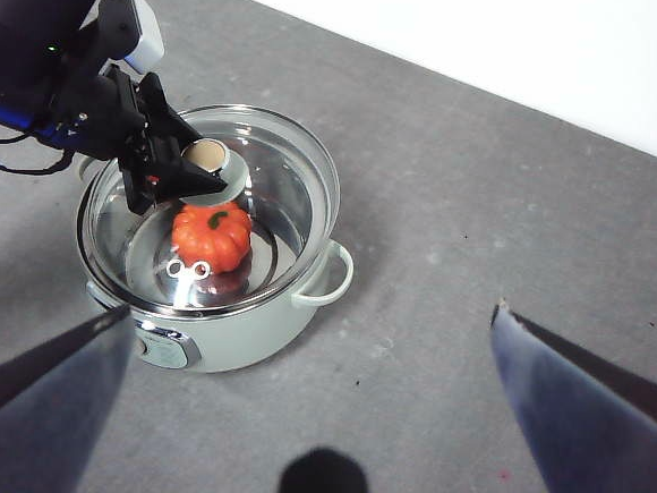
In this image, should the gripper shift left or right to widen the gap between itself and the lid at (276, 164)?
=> right
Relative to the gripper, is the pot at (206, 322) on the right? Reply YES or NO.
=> NO.
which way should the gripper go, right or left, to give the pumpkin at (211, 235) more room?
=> right
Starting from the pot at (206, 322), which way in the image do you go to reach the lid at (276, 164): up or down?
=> up
